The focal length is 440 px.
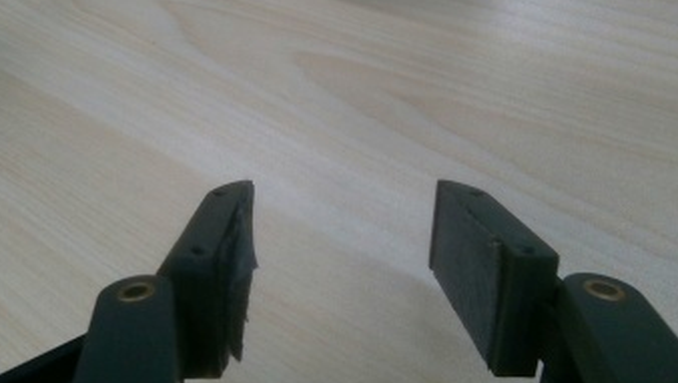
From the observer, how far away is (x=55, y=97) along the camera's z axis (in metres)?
0.198

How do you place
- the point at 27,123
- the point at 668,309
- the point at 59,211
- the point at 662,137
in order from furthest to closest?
the point at 27,123 > the point at 59,211 > the point at 662,137 > the point at 668,309

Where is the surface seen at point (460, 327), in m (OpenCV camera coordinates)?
(0.037, 0.041, 0.136)

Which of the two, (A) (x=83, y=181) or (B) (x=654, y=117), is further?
(A) (x=83, y=181)

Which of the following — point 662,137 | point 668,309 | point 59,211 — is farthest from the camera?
point 59,211

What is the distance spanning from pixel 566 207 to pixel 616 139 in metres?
0.031

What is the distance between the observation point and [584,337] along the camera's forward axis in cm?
6.4

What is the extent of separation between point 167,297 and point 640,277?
13.5 centimetres

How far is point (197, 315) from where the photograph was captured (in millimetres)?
72

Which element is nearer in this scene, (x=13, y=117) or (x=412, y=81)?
(x=412, y=81)

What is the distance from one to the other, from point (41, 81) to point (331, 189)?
0.161 m

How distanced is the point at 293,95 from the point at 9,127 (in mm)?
140

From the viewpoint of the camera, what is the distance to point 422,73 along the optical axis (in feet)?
0.575

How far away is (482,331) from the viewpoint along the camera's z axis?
83mm

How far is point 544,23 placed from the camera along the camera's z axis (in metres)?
0.177

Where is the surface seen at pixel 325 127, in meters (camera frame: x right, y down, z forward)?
(-0.005, -0.025, 0.171)

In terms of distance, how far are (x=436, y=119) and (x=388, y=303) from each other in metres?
0.071

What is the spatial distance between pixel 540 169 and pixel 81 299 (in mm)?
171

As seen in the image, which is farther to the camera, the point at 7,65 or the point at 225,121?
the point at 7,65

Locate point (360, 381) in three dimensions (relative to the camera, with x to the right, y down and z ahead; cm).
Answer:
(0.6, 5.8, 13.4)

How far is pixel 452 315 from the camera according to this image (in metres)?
0.138

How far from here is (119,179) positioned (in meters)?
0.175

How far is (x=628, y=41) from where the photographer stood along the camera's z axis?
16.9 cm
